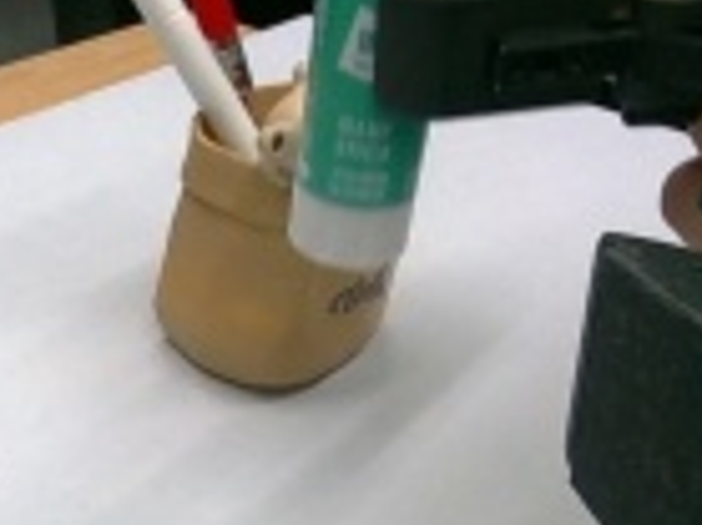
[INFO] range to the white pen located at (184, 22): 348 millimeters
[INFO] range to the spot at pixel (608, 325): 113 millimeters
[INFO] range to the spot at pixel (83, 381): 356 millimeters
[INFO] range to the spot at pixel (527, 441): 358 millimeters
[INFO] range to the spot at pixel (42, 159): 503 millimeters
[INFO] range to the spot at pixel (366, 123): 214 millimeters
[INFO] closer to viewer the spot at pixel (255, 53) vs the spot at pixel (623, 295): The spot at pixel (623, 295)
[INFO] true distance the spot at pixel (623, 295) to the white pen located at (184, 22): 263 millimeters
